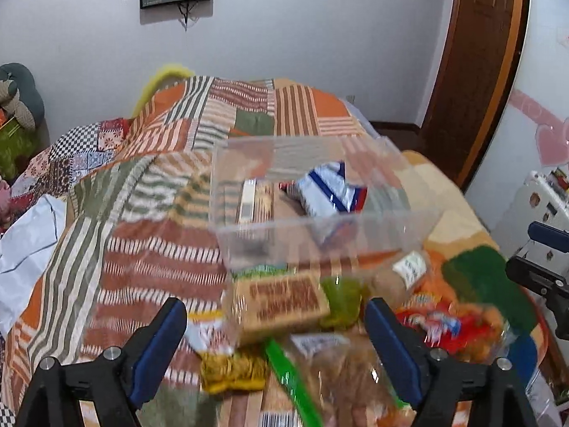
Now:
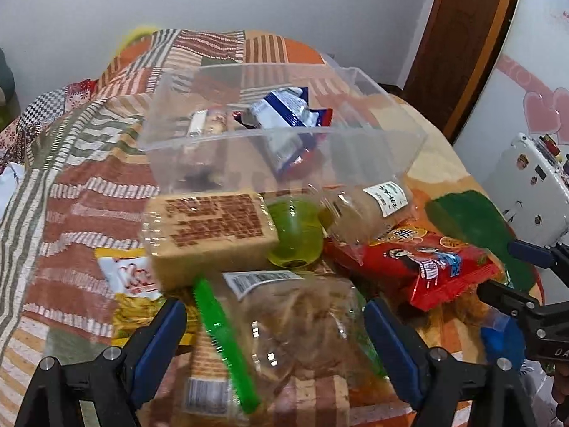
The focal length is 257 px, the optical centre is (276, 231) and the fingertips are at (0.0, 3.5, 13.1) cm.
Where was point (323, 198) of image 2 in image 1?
[362, 277]
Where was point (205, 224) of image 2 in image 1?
[279, 303]
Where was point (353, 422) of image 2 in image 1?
out of view
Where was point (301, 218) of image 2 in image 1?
[344, 290]
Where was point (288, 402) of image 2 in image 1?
out of view
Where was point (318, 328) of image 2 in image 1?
[359, 375]
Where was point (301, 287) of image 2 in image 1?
[349, 348]
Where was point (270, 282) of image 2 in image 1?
[327, 344]
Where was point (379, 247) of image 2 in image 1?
[402, 314]
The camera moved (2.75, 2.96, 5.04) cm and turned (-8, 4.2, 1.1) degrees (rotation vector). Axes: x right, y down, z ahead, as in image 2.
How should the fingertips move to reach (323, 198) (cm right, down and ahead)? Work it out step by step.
Same point in image 1: (362, 277)
Lens distortion: too large to triangulate
Depth by eye: about 15.6 cm
Right of the camera = (x - centre x) * depth / focal length = (323 - 276) * 15.6 / 257 = 2.9 cm
Down from the camera = (y - centre y) * depth / focal length = (198 - 231) * 15.6 / 257 = -2.0 cm
Offset = (right, down, depth) - fingertips = (2.9, -2.0, 15.6) - (0.0, 3.5, 13.1) = (2.9, -5.5, 2.5) cm
Between the fingers? no
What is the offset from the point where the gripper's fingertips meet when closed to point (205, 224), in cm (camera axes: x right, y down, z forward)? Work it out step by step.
Same point in image 1: (279, 303)
Lens distortion: small
With the camera's turn undone = (279, 303) rotated by (8, -4.2, -1.1) degrees = (261, 266)
Shift in x = 261 - 205 = 56 px
Pixels from centre = 261 - 276 = -15 px
Depth = (focal length * move right - pixels from centre * move ahead) / shift = (257 * 2.75 - (-15) * 5.04) / 56 = (706.75 - (-75.6)) / 56 = 782.35 / 56 = 14.0 cm
Right of the camera = (x - centre x) * depth / focal length = (205 - 276) * 14.0 / 257 = -3.9 cm
Down from the camera = (y - centre y) * depth / focal length = (224 - 231) * 14.0 / 257 = -0.4 cm
Offset = (right, down, depth) - fingertips = (-3.9, -0.4, 14.0) - (0.0, 3.5, 13.1) = (-3.9, -3.9, 0.9) cm
Between the fingers? no
